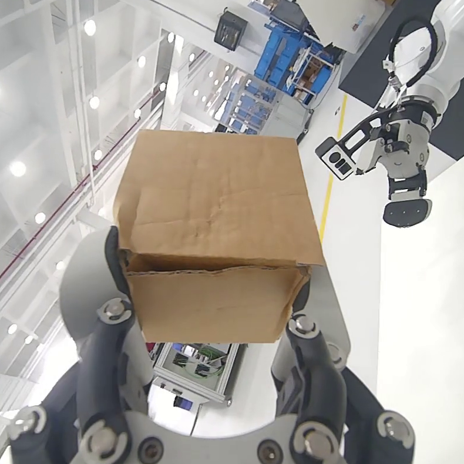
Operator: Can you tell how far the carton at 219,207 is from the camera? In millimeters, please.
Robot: Its depth is about 108 mm.
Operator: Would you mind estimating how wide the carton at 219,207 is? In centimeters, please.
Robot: Just about 7.3 cm.
